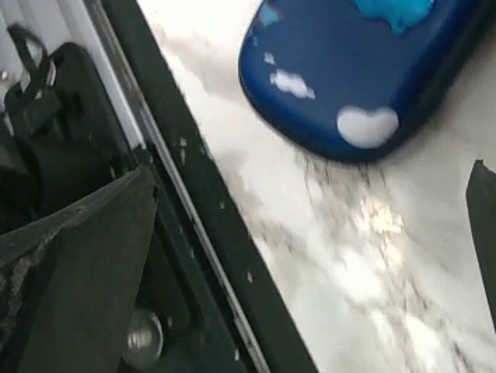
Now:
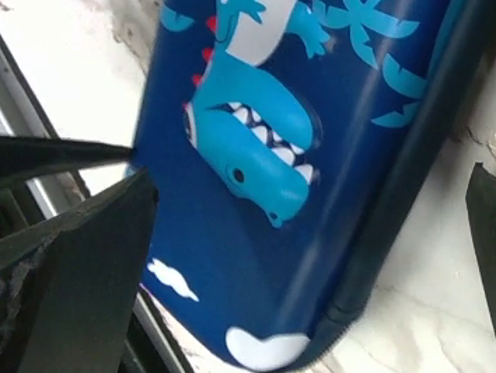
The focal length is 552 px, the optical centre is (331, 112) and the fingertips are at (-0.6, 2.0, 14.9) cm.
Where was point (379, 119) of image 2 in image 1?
out of view
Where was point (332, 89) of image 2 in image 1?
out of view
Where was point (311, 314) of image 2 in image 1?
[405, 101]
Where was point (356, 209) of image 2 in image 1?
[456, 25]
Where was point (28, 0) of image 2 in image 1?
out of view
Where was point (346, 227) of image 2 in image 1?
[445, 38]
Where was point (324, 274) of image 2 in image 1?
[422, 70]
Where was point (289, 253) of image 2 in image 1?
[400, 53]
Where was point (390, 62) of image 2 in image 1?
out of view
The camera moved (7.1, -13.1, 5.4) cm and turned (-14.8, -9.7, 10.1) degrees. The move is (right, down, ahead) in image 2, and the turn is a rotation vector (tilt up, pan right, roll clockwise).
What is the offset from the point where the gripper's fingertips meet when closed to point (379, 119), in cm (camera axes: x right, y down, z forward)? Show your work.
Same point in image 1: out of view, so can't triangulate
Depth by eye ≈ 13.8 cm
Right of the camera = (x − centre x) × depth / focal length = (379 − 331) × 13.8 / 552 = 1.2 cm
Down from the camera = (y − centre y) × depth / focal length = (119 − 112) × 13.8 / 552 = 0.2 cm
From the fingertips = (right, down, depth) − fingertips = (1.2, 0.2, 13.8) − (-0.6, 2.0, 14.9) = (1.8, -1.8, -1.1) cm
Between the fingers? no
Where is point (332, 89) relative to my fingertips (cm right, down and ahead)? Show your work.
Same point in image 1: out of view, so can't triangulate
Depth by eye ≈ 14.1 cm
Right of the camera = (x − centre x) × depth / focal length = (332 − 331) × 14.1 / 552 = 0.0 cm
Down from the camera = (y − centre y) × depth / focal length = (89 − 112) × 14.1 / 552 = -0.6 cm
From the fingertips = (right, down, depth) − fingertips = (0.0, -0.6, 14.1) − (-0.6, 2.0, 14.9) = (0.6, -2.6, -0.8) cm
Between the fingers? no
